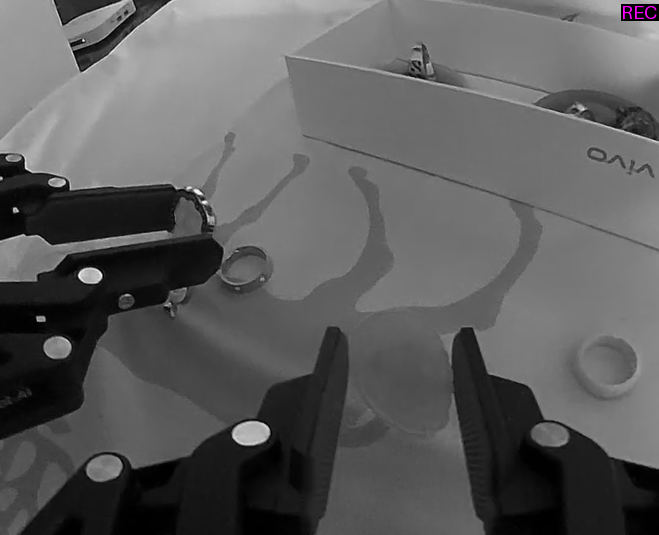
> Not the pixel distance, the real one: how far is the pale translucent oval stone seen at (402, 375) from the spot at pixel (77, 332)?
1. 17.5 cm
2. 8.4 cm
2
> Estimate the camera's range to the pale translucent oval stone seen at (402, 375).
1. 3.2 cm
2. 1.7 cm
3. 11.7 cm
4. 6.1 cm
3
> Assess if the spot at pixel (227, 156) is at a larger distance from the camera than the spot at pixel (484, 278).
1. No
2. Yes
2
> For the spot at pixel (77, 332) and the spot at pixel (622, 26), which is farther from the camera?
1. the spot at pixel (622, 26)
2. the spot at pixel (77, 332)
1
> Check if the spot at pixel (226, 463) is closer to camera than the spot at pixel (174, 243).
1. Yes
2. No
1
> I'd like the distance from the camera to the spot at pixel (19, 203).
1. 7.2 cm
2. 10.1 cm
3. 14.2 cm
3
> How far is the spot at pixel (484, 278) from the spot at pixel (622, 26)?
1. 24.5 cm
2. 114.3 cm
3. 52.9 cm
1
